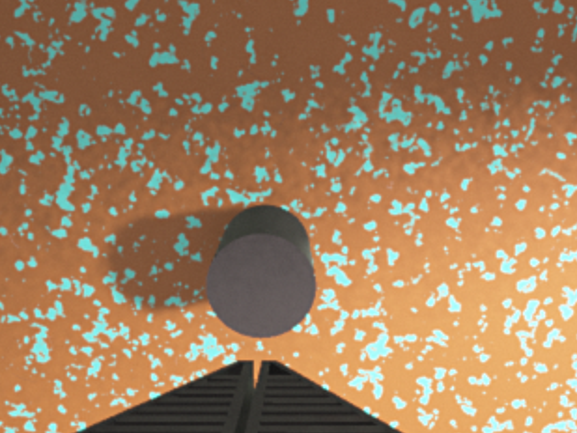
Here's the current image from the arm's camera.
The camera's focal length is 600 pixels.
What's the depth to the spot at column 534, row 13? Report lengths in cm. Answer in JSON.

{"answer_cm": 26.9}

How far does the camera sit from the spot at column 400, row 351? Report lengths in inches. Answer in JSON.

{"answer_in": 11.9}

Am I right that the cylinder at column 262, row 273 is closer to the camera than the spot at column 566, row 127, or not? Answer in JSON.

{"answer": true}

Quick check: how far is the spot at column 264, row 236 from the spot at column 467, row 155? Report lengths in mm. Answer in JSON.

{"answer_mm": 114}

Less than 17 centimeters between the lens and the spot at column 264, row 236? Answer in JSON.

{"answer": false}

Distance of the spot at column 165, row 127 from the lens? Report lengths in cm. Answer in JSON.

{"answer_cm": 27.9}

